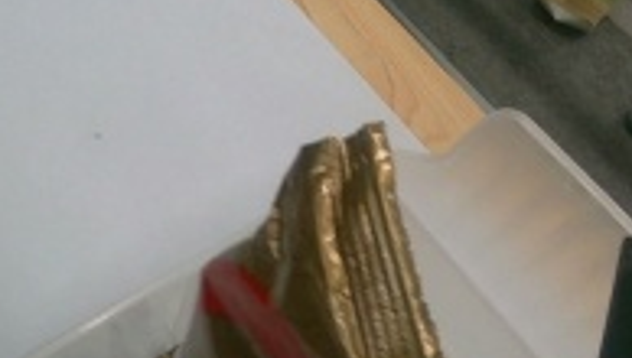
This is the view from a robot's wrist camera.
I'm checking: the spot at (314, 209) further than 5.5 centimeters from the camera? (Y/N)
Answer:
Y
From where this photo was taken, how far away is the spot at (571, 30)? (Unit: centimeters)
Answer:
roughly 142.6 centimeters
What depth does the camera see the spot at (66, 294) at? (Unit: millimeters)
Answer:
roughly 261 millimeters
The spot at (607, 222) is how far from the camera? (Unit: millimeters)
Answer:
roughly 241 millimeters
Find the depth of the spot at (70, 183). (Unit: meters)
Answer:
roughly 0.285 meters
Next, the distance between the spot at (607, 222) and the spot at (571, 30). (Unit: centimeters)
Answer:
roughly 127.6 centimeters
